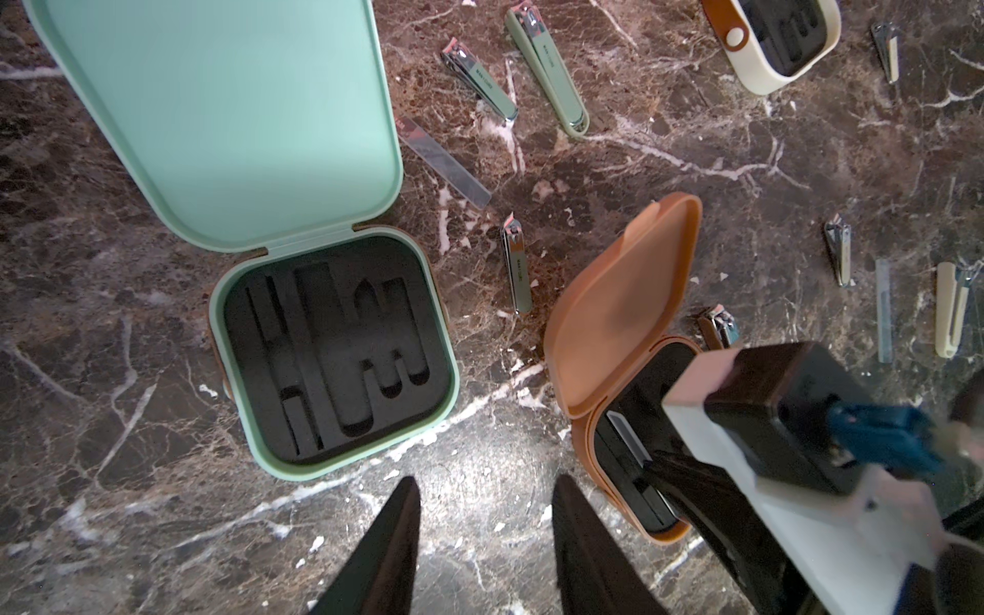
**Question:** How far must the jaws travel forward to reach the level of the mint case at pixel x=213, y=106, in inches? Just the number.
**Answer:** 3.7

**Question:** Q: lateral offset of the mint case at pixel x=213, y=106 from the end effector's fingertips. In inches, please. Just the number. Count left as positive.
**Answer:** 4.3

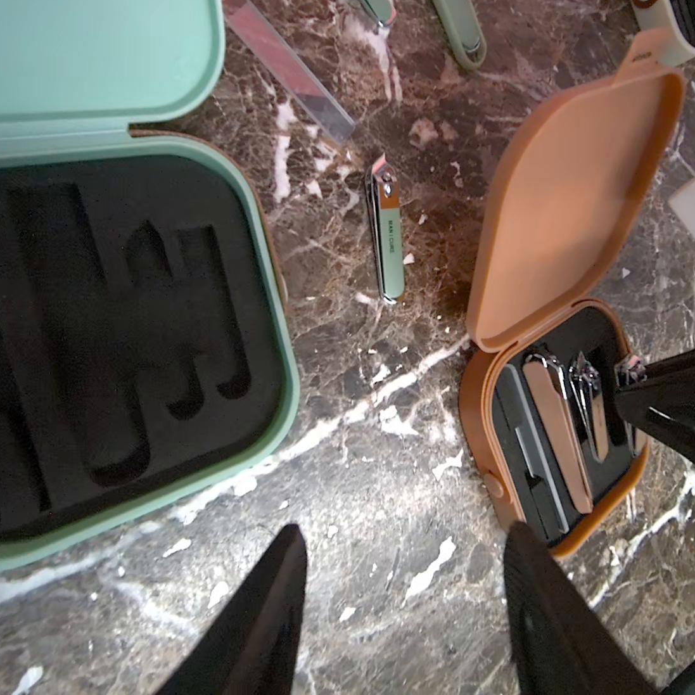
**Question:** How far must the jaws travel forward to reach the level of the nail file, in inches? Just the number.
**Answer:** 5.3

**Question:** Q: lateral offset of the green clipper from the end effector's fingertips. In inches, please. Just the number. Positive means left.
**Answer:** 0.2

